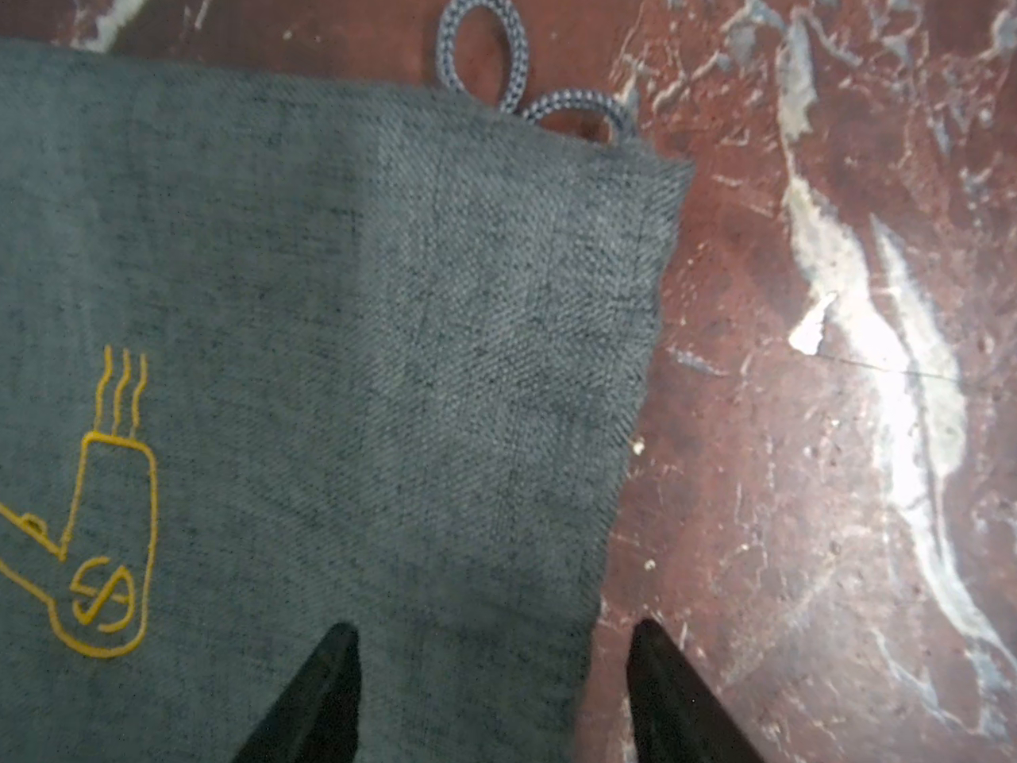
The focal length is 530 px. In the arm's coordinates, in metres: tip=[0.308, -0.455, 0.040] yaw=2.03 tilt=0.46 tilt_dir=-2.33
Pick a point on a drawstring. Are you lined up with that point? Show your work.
Drawstring: pixel (571, 99)
Spot straight below the gripper: (509, 586)
Error right in the picture ~ 0.014 m
Error up in the picture ~ 0.094 m
Picture right, in the arm's axes = (cos(yaw), sin(yaw)) = (cos(2.03), sin(2.03)) = (-0.443, 0.896)
Picture up, in the arm's axes = (-sin(yaw), cos(yaw)) = (-0.896, -0.443)
Move = error right * picture right + error up * picture up = 0.014 * (-0.443, 0.896) + 0.094 * (-0.896, -0.443) = (-0.090, -0.029) m
New position = tip + move = (0.308, -0.455) + (-0.090, -0.029) = (0.218, -0.484) m
Distance to move = sqrt((-0.090)**2 + (-0.029)**2) = 0.095 m
Lined up (within 0.02 m)? 0.095 >= 0.02, so no
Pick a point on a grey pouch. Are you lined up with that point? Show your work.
Grey pouch: pixel (190, 364)
Spot straight below the gripper: (509, 586)
Error right in the picture ~ -0.072 m
Error up in the picture ~ 0.044 m
Picture right, in the arm's axes = (cos(yaw), sin(yaw)) = (cos(2.03), sin(2.03)) = (-0.443, 0.896)
Picture up, in the arm's axes = (-sin(yaw), cos(yaw)) = (-0.896, -0.443)
Move = error right * picture right + error up * picture up = -0.072 * (-0.443, 0.896) + 0.044 * (-0.896, -0.443) = (-0.008, -0.084) m
New position = tip + move = (0.308, -0.455) + (-0.008, -0.084) = (0.300, -0.539) m
Distance to move = sqrt((-0.008)**2 + (-0.084)**2) = 0.084 m
Lined up (within 0.02 m)? 0.084 >= 0.02, so no
